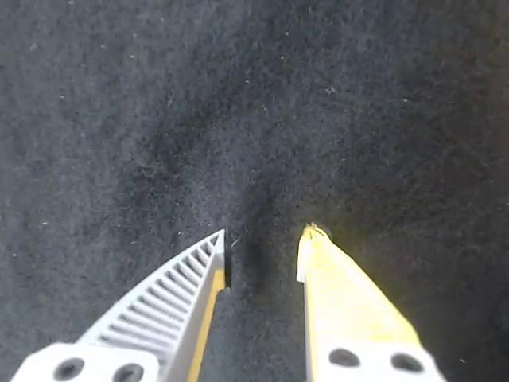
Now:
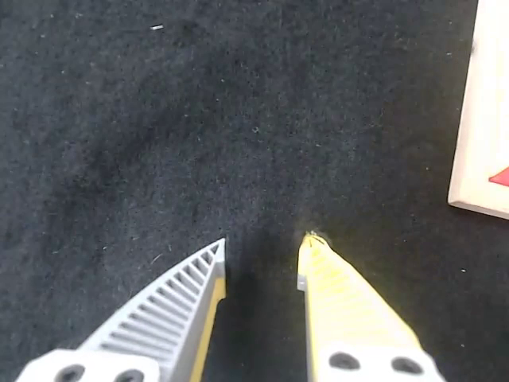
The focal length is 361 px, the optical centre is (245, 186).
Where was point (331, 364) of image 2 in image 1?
on the gripper
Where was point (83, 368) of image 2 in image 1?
on the gripper
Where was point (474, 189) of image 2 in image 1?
out of view
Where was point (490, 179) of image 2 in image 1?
out of view
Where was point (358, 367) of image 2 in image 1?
on the gripper
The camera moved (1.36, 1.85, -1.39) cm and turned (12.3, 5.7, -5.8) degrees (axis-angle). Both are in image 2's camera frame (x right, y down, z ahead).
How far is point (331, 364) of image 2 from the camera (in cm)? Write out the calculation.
Match in image 1: it moves with the camera, so can't triangulate
Depth by eye ≈ 7.0 cm
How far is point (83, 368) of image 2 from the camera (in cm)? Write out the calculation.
Match in image 1: it moves with the camera, so can't triangulate
Depth by eye ≈ 6.8 cm
